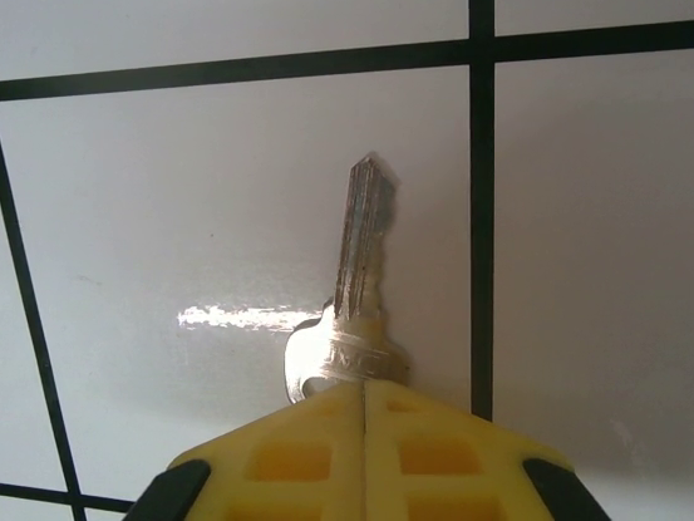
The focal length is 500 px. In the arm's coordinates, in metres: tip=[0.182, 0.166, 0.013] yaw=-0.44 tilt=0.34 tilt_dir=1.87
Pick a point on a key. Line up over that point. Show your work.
Key: pixel (360, 257)
Spot straight below the gripper: (371, 391)
Offset right in the picture: about -0.001 m
Offset up in the picture: about 0.028 m
Picture right, in the arm's axes = (cos(yaw), sin(yaw)) = (cos(-0.44), sin(-0.44)) = (0.905, -0.426)
Picture up, in the arm's axes = (-sin(yaw), cos(yaw)) = (0.426, 0.905)
Move = offset right * picture right + offset up * picture up = -0.001 * (0.905, -0.426) + 0.028 * (0.426, 0.905) = (0.011, 0.026) m
Target = tip + move = (0.182, 0.166) + (0.011, 0.026) = (0.193, 0.192) m
Length of the move = sqrt(0.011^2 + 0.026^2) = 0.028 m
Already lined up (within 0.02 m)? 0.028 >= 0.02, so no
